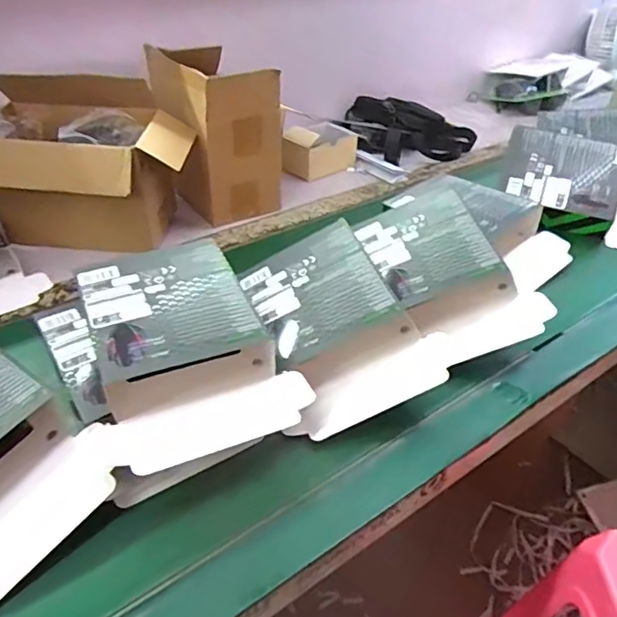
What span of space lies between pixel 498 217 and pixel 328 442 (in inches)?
18.19

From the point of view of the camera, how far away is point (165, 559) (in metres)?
0.477

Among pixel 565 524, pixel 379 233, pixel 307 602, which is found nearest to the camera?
pixel 379 233

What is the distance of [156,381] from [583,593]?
70.7 centimetres

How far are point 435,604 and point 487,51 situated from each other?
1587 mm

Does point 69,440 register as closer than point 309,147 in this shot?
Yes

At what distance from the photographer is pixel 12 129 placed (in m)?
0.783

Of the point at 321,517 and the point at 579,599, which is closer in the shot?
the point at 321,517

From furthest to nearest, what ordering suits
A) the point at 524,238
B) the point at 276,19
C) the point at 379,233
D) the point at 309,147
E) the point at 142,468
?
the point at 276,19 > the point at 309,147 > the point at 524,238 > the point at 379,233 > the point at 142,468

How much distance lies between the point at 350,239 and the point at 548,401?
302mm

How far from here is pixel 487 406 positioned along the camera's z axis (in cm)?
60.9

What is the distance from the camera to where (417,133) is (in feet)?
3.815

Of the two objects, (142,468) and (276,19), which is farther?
(276,19)

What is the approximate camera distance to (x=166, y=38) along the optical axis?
1.314 m

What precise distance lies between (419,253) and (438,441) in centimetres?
26.1

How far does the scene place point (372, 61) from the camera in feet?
5.734

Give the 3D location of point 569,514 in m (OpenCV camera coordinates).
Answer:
(0.633, 0.499, 1.362)

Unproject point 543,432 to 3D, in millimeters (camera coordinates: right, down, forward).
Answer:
(545, 288, 1305)

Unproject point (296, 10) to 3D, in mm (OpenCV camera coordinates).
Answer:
(-32, -814, 1535)

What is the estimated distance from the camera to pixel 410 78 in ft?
5.947

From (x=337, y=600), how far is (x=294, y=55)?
1.421 metres

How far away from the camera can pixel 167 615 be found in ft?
1.414

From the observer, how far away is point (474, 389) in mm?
634
